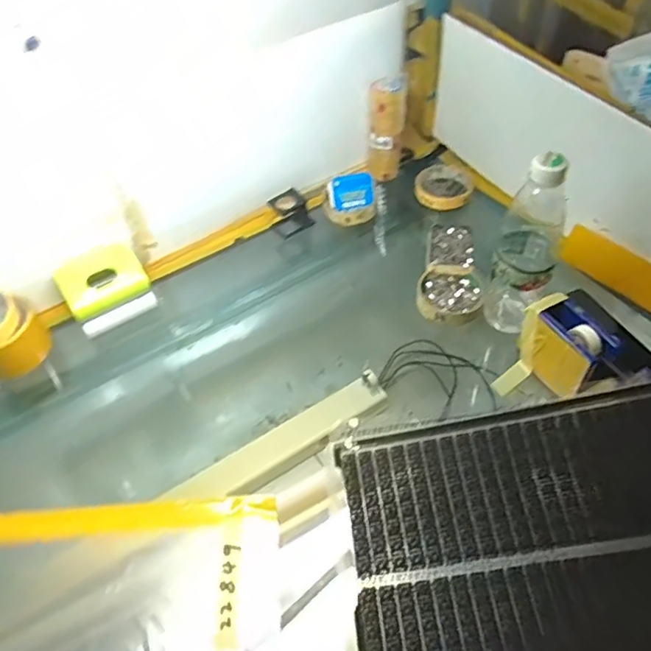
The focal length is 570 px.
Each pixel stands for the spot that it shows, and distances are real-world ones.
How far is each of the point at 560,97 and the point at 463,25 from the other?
0.189 m

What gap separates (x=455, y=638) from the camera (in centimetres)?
40.3

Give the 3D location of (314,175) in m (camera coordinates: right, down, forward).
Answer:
(-0.018, -0.240, 0.907)

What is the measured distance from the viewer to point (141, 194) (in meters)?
0.873

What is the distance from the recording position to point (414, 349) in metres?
0.871

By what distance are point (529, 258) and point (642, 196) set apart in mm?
163

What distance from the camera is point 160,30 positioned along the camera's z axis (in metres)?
0.766

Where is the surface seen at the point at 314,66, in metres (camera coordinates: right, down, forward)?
(-0.017, -0.374, 0.818)

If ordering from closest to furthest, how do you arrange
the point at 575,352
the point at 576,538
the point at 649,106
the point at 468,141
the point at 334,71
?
1. the point at 576,538
2. the point at 575,352
3. the point at 649,106
4. the point at 334,71
5. the point at 468,141

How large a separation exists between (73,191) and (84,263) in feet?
0.593

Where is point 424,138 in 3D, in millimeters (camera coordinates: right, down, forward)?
(175, -330, 997)

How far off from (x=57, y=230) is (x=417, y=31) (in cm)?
62.2

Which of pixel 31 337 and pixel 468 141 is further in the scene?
pixel 468 141

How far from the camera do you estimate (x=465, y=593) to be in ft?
1.371

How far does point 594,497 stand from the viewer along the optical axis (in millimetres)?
433

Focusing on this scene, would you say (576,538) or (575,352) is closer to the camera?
(576,538)

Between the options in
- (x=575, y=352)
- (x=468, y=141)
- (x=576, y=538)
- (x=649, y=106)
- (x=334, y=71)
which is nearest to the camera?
(x=576, y=538)

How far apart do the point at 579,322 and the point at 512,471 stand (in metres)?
0.226

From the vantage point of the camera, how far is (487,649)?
15.57 inches

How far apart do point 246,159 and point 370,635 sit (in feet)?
2.309

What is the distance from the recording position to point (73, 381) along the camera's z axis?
2.735 ft

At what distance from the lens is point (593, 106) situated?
66.7 centimetres

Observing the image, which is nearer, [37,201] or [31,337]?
[31,337]
